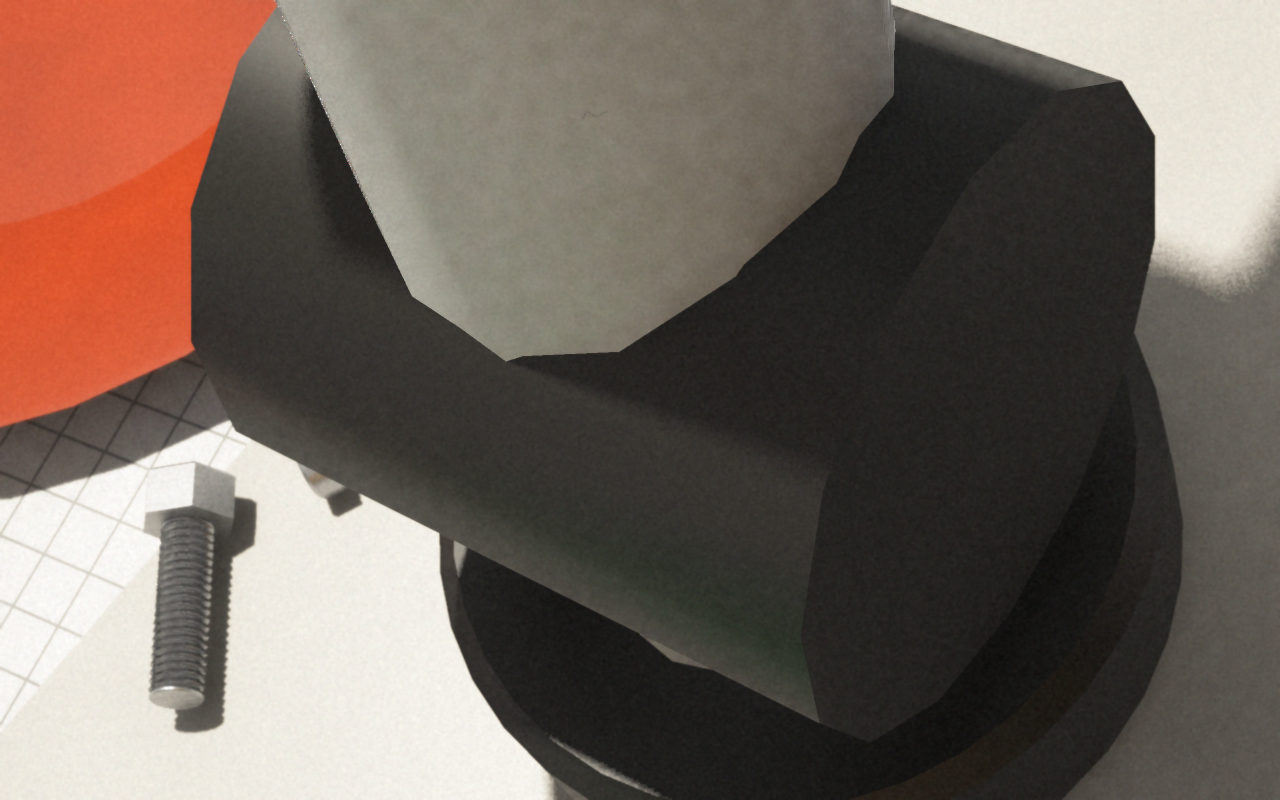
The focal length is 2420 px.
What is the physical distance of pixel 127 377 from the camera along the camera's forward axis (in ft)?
1.462

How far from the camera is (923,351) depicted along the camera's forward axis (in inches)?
10.98

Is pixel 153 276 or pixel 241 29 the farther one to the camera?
pixel 241 29

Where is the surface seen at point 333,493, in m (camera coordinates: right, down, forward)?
(-0.055, 0.017, 0.437)

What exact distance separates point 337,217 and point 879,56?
72mm

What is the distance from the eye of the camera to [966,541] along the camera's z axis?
12.40 inches

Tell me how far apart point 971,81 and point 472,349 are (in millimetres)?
68

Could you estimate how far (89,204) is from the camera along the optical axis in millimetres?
485

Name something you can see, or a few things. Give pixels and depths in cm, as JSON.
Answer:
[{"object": "bolt", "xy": [184, 571], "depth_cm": 43.1}]

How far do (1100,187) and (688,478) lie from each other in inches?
2.73

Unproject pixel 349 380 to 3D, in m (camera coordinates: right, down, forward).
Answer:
(-0.037, -0.002, 0.308)

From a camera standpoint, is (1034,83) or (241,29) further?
(241,29)

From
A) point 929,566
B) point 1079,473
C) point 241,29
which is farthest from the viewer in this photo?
point 241,29

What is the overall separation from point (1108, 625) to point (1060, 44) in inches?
5.18

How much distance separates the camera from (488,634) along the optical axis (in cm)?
38.1

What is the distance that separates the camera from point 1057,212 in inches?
11.74

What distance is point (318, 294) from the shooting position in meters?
0.306

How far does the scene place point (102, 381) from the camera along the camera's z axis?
447mm
